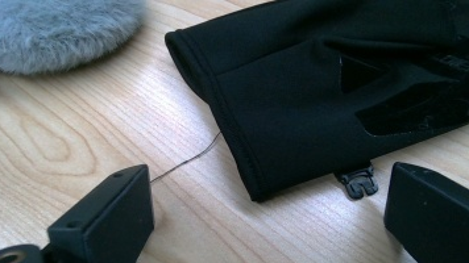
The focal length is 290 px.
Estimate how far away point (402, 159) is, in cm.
11.3
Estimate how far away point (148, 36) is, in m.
0.147
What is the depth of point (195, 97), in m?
0.127
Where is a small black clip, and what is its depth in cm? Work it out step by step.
Pixel: (357, 179)
Endpoints: (353, 169), (363, 196)
Apparent size = √((363 − 353)² + (196 − 169)²) = 29 px
Real size ≈ 1.1 cm
Distance = focal length × real size / apparent size = 290 × 1.1 / 29 = 11.0 cm
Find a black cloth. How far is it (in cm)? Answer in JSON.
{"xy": [333, 80], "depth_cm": 11.6}
